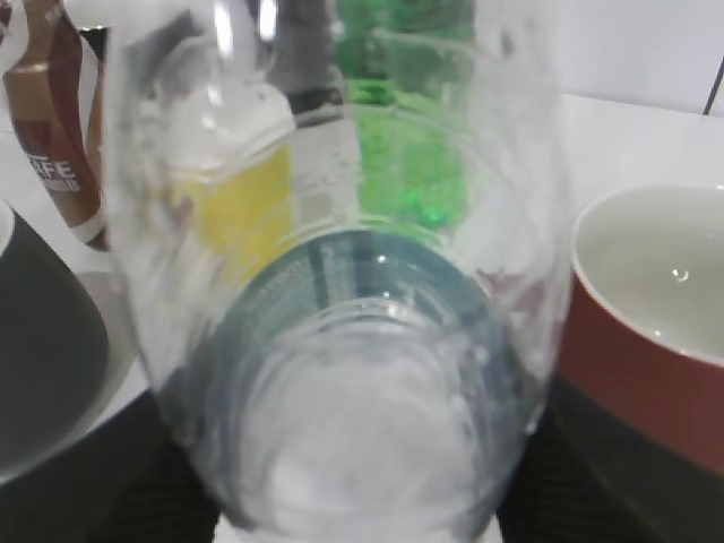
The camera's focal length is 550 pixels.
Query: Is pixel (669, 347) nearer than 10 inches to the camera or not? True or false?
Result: true
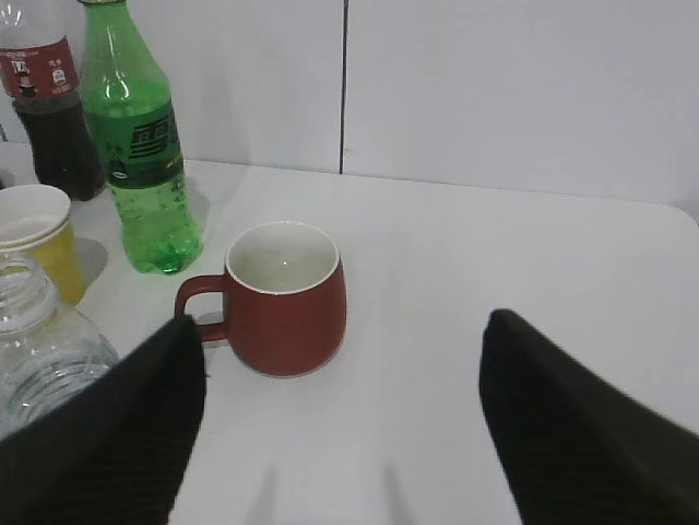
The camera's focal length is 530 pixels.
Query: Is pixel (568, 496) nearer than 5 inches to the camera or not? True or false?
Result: true
